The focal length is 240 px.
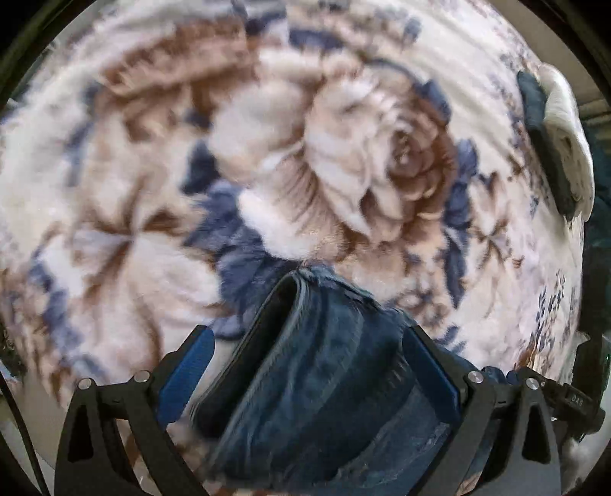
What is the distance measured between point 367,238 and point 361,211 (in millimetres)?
18

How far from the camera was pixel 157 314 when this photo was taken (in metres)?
0.115

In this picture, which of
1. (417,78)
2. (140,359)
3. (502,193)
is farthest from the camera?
(502,193)

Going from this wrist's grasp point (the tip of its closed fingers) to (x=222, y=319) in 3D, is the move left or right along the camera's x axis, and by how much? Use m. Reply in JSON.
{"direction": "left", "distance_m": 0.051}

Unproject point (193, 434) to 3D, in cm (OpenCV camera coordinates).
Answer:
(-8.6, 13.0, 12.1)

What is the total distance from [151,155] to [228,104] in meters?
0.059

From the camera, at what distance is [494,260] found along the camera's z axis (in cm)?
18.4

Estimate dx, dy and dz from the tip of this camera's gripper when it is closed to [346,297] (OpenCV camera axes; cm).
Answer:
(2.2, -1.2, 0.4)

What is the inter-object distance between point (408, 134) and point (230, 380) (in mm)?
215

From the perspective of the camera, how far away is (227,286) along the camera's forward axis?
4.99 inches

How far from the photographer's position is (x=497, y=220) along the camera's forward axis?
0.604ft

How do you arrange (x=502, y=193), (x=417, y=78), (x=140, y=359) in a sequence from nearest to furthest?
(x=140, y=359) → (x=417, y=78) → (x=502, y=193)

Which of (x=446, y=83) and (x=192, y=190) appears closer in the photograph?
(x=192, y=190)

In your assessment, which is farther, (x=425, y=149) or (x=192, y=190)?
(x=425, y=149)

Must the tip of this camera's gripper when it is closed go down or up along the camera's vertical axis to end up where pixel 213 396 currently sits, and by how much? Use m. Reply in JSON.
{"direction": "down", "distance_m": 0.055}

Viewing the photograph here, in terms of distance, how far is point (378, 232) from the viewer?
149mm

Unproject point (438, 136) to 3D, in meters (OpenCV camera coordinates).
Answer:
(0.113, -0.108, 0.162)

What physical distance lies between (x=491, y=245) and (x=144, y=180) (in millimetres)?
292

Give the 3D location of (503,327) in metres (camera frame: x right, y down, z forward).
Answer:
(0.225, 0.080, 0.194)

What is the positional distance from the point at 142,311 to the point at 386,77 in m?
0.250

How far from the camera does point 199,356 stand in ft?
0.293

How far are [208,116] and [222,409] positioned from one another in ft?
0.623

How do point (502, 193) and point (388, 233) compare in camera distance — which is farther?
point (502, 193)

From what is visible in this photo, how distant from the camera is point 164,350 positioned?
116 mm

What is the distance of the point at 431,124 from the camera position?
0.159 metres

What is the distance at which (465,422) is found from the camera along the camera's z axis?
0.045m

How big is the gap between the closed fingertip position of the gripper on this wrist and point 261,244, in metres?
0.051
